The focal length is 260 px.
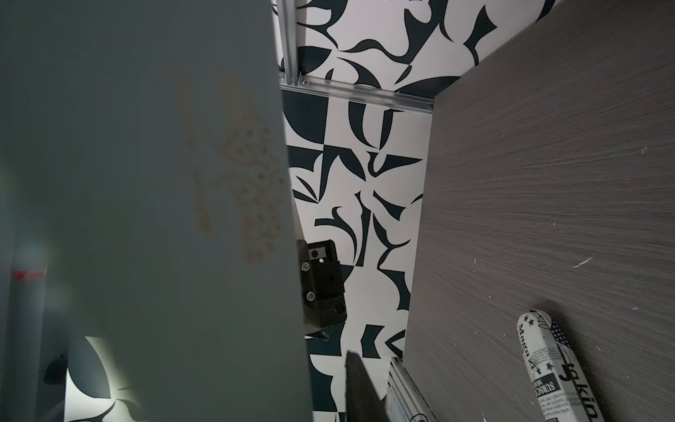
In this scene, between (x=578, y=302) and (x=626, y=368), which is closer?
(x=626, y=368)

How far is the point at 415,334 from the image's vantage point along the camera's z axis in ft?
2.26

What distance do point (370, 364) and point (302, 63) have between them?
820 mm

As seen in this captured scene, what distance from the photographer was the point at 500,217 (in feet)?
1.48

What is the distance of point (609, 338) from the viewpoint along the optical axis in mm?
283

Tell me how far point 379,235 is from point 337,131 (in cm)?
31.1

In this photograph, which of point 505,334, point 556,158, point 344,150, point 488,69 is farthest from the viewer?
point 344,150

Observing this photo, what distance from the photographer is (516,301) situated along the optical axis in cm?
39.9

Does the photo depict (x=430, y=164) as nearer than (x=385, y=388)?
No

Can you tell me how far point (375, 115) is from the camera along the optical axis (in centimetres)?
78.2

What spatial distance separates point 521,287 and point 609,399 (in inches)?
5.48

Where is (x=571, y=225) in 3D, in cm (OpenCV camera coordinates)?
(28.9, 1.7, 33.5)

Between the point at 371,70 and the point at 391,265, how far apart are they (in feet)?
1.65

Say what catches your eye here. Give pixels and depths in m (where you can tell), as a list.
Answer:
- newspaper-print case (553, 379): 0.297 m
- blurred envelope (130, 180)

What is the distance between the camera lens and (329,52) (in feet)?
2.05

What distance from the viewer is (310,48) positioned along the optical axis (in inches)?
24.37

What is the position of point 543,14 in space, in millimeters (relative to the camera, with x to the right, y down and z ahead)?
(327, -291, 433)

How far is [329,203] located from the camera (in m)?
0.78
